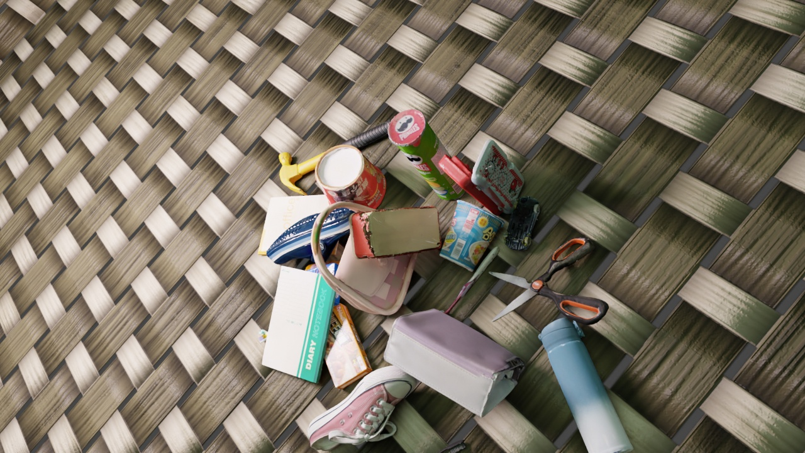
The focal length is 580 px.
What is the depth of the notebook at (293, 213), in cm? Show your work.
Edge pixels: (257, 252), (327, 198)
Actual span across the line of sight ≈ 19.8 cm
Apparent span = √((327 − 257)² + (252 − 198)²) = 88 px
Distance from the camera = focal length × actual span ÷ apparent span = 580 × 19.8 ÷ 88 = 130.5 cm
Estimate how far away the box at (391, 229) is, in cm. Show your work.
Edge pixels: (350, 236), (439, 226)
Actual span across the line of sight ≈ 16.2 cm
Apparent span = √((439 − 350)² + (236 − 226)²) = 90 px
Distance from the camera = focal length × actual span ÷ apparent span = 580 × 16.2 ÷ 90 = 104.4 cm
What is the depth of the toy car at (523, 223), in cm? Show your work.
Edge pixels: (530, 196), (514, 249)
Actual span across the line of sight ≈ 10.3 cm
Apparent span = √((530 − 514)² + (249 − 196)²) = 55 px
Distance from the camera = focal length × actual span ÷ apparent span = 580 × 10.3 ÷ 55 = 108.6 cm
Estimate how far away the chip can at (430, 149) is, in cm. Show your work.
Edge pixels: (395, 115), (463, 193)
Actual span across the line of sight ≈ 19.5 cm
Apparent span = √((463 − 395)² + (193 − 115)²) = 103 px
Distance from the camera = focal length × actual span ÷ apparent span = 580 × 19.5 ÷ 103 = 109.8 cm
